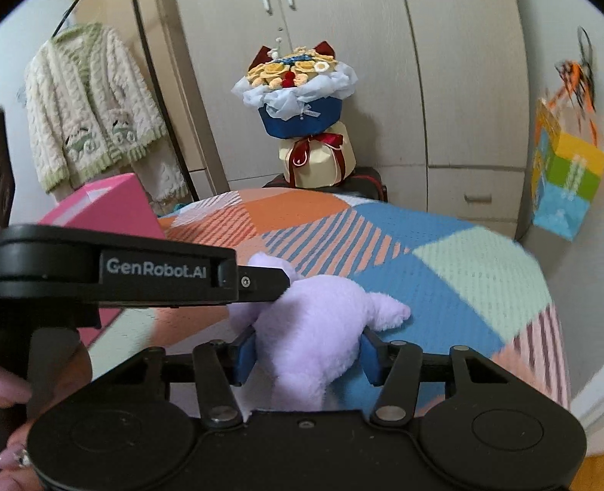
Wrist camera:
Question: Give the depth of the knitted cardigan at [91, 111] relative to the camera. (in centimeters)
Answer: 75.2cm

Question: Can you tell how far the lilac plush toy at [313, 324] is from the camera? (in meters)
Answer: 0.117m

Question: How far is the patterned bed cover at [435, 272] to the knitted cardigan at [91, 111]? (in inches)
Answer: 45.8in

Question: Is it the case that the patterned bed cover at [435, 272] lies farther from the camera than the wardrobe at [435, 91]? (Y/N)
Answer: N

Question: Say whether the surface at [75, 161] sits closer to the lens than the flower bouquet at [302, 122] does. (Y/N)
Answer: N

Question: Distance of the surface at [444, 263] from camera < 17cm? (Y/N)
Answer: N

